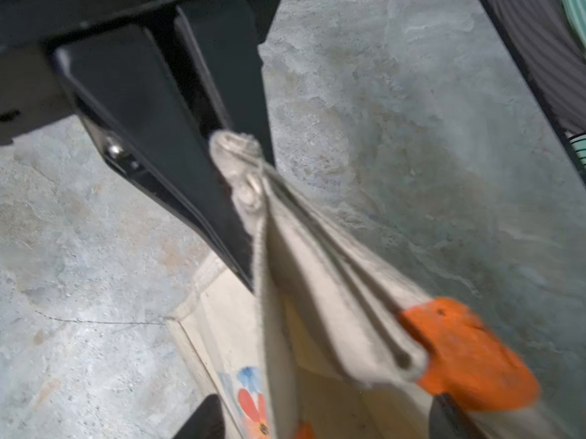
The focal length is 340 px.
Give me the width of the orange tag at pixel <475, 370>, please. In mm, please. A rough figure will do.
22
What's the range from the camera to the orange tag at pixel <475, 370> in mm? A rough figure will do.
84
